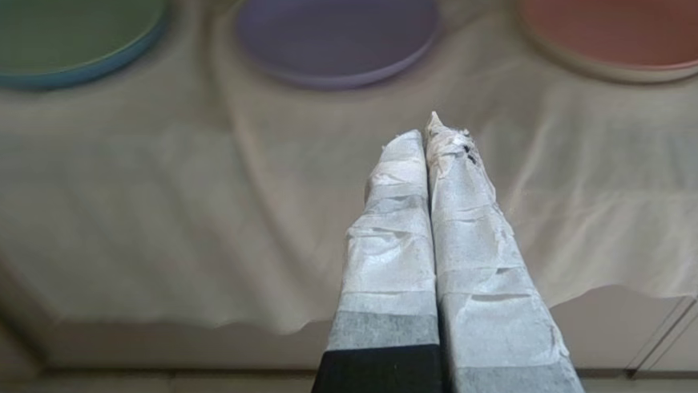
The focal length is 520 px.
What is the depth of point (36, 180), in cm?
44.4
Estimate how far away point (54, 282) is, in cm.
54.5
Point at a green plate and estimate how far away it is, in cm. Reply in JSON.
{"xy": [46, 9], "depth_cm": 50.7}
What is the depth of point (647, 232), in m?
0.489
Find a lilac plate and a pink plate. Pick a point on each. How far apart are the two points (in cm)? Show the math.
Lilac plate: at (340, 23), depth ≈ 52.5 cm
Pink plate: at (630, 14), depth ≈ 52.6 cm
Difference across the image ≈ 29.9 cm
Depth difference = 52.6 - 52.5 = 0.1 cm
Straight-line distance = √(difference across the image² + depth difference²) = √(29.9² + 0.1²) = 29.9 cm
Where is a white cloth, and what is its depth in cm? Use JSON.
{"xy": [253, 201], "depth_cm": 45.3}
